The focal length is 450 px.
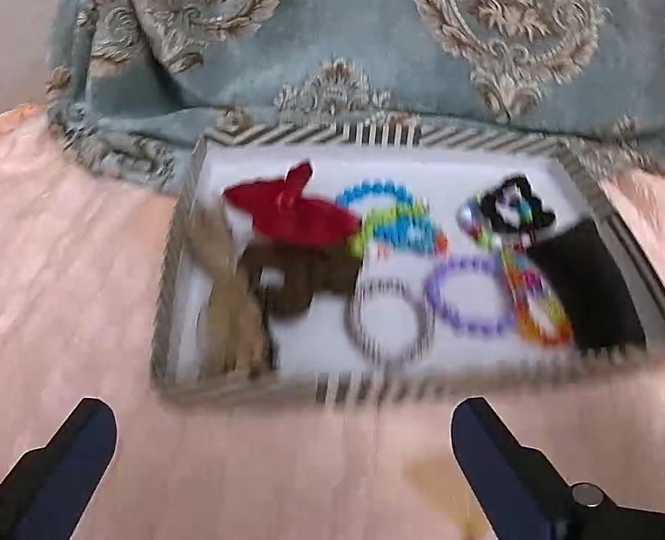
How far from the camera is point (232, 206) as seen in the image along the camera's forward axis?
327 mm

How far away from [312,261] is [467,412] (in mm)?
175

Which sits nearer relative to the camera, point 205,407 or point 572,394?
point 205,407

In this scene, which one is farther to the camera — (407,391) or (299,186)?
(299,186)

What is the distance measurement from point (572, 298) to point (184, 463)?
25.9cm

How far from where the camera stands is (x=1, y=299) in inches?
10.04

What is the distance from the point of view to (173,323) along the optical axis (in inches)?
9.14

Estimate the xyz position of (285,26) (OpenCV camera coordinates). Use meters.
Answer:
(-0.040, -0.233, 0.382)

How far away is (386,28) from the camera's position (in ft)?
1.237

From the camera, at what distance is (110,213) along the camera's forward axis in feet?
1.000

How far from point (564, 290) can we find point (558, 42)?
275 millimetres

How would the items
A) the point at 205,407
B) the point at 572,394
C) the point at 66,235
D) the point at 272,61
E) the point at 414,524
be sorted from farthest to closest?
the point at 272,61
the point at 66,235
the point at 572,394
the point at 205,407
the point at 414,524

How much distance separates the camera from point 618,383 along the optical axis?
24.1cm

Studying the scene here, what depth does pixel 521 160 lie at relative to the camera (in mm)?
387

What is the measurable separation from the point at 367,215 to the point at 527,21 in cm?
27.6

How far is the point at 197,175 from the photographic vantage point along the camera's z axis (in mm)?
315

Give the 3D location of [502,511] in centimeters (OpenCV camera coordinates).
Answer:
(3.7, 5.0, 8.0)

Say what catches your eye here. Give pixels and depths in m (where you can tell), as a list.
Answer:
- rainbow band (540, 310)
- white bead bracelet (389, 323)
- purple bracelet (471, 294)
- blue-green bracelet (391, 219)
- brown scrunchie (296, 285): 0.262 m
- striped-rim white tray (358, 388): 0.206 m
